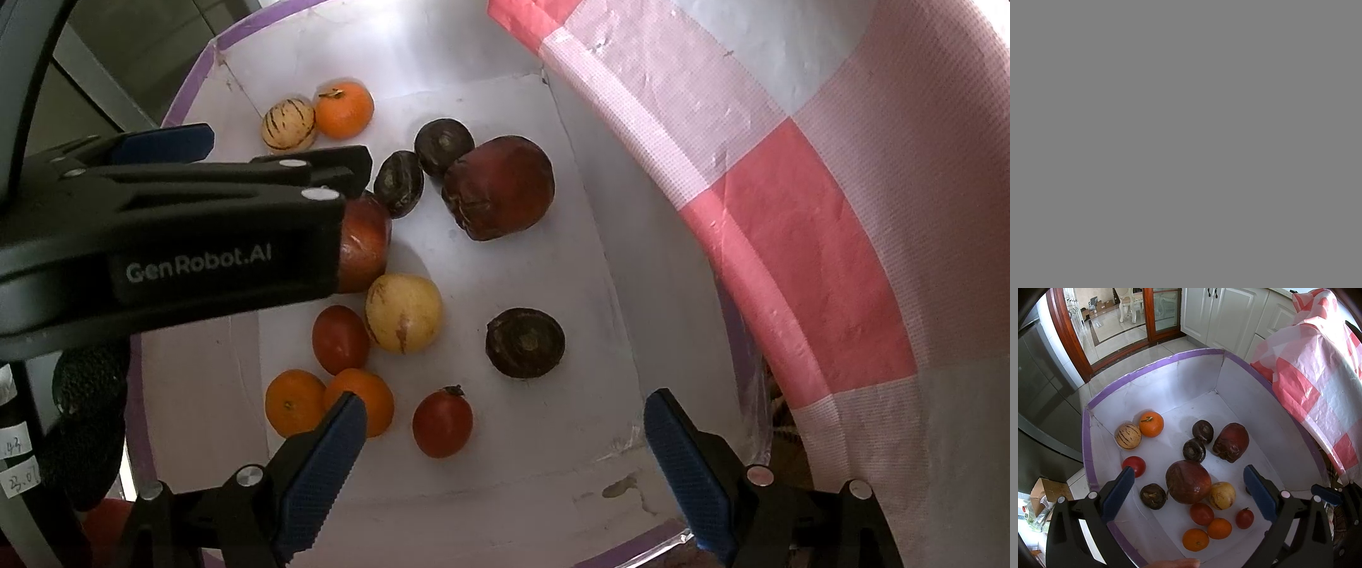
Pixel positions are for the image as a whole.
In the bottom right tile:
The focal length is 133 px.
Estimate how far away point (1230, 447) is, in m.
0.189
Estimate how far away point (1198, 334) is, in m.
0.940
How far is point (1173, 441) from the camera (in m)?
0.235
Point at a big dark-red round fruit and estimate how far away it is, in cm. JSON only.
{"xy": [1188, 482], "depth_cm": 15.3}
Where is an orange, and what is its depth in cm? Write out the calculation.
Position in the image: (1151, 424)
Opposite edges: (1139, 419), (1163, 429)
Apparent size = √((1163 − 1139)² + (429 − 419)²) = 26 px
Actual size ≈ 4.5 cm
Depth = focal length × actual size ÷ apparent size = 133 × 4.5 ÷ 26 = 23.0 cm
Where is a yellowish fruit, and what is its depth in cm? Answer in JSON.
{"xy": [1221, 495], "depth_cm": 16.4}
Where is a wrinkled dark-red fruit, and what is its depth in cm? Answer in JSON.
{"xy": [1231, 442], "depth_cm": 19.1}
